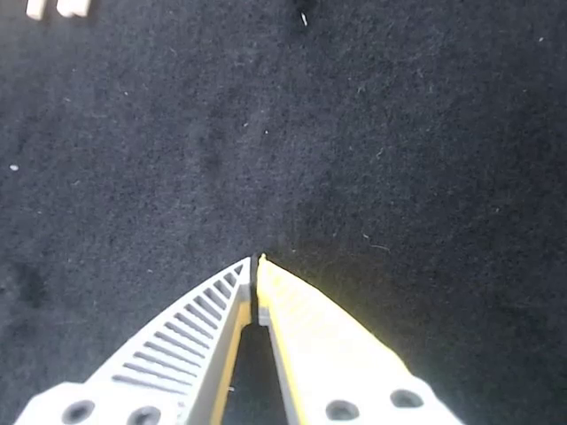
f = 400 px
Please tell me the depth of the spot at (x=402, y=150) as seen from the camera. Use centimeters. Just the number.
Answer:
14.0
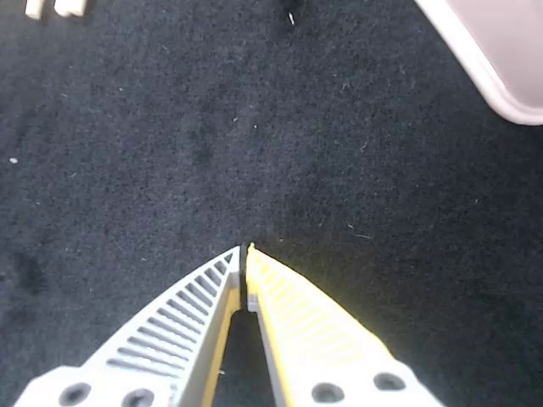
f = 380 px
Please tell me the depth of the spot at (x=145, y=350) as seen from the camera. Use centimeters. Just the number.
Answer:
8.2
